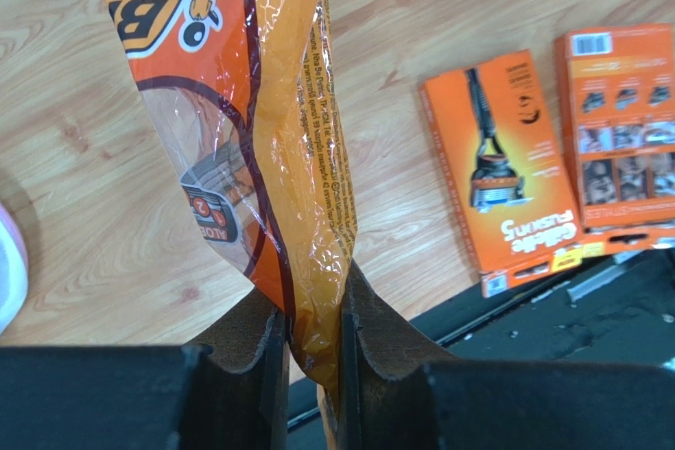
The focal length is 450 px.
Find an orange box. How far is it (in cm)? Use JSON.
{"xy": [496, 143], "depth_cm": 38.8}
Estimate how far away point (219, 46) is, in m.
0.071
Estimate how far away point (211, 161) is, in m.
0.078
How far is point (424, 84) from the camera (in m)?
0.382
